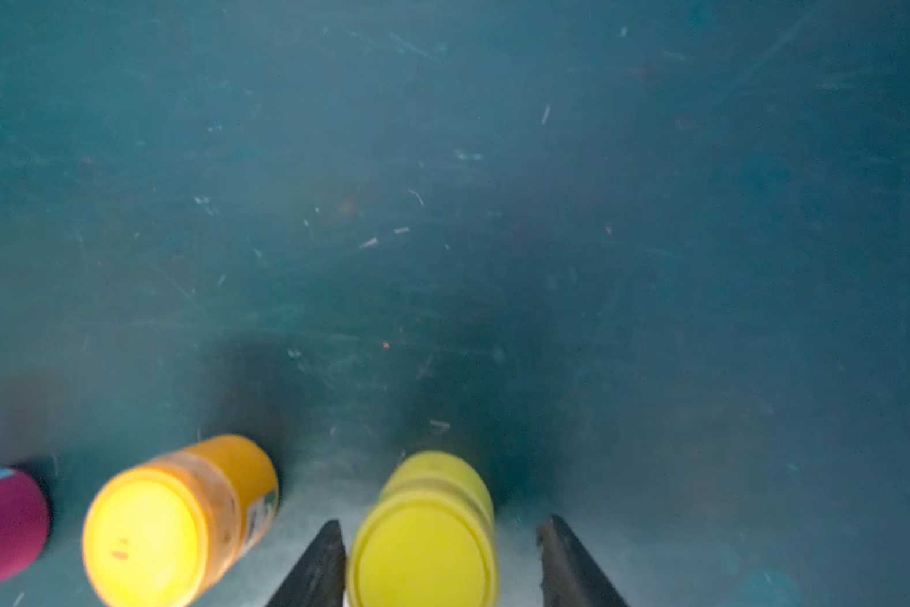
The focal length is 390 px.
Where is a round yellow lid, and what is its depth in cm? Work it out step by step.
Position in the image: (147, 524)
Edge pixels: (82, 544), (207, 544)
Span in pixels = 207 − 82 = 125 px
Physical span ≈ 3.0 cm
Depth = focal length × physical span / span in pixels = 390 × 3.0 / 125 = 9.4 cm
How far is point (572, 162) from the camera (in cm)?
12.0
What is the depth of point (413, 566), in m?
0.078
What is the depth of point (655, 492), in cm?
11.3
